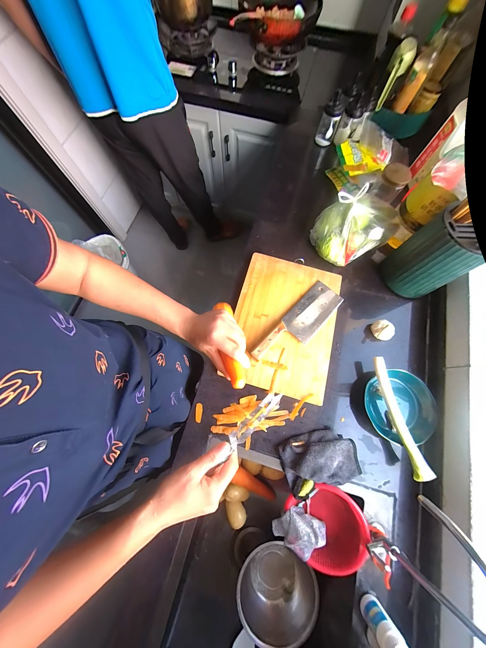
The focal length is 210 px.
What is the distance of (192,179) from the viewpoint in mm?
983

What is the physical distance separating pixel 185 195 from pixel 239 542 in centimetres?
138.4

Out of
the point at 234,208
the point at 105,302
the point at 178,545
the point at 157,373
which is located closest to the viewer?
the point at 105,302

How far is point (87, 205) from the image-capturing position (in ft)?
3.363

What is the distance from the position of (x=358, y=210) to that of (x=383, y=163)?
0.358 metres

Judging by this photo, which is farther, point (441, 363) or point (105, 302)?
point (441, 363)

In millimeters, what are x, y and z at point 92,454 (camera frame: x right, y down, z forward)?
(-162, 140, 227)

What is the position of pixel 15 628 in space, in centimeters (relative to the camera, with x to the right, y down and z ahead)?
(-22.6, 30.2, 21.1)

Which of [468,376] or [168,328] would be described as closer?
[168,328]

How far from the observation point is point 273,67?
104.2cm

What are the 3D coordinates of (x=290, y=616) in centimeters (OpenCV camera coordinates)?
(12.0, 73.6, 53.4)

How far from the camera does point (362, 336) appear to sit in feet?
2.064

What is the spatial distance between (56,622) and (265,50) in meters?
1.810

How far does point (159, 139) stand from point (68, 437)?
3.075ft

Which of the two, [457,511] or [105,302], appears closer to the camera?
[105,302]

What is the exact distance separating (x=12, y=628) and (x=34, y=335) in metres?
0.294

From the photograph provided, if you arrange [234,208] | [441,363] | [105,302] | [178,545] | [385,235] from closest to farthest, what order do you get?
[105,302]
[178,545]
[441,363]
[385,235]
[234,208]

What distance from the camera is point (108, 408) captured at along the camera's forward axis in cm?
25.7

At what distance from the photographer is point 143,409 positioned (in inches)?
13.93

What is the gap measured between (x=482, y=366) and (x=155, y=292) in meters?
0.737

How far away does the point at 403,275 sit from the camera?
1.915 feet

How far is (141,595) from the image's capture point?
429 millimetres

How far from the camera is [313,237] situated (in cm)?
65.6
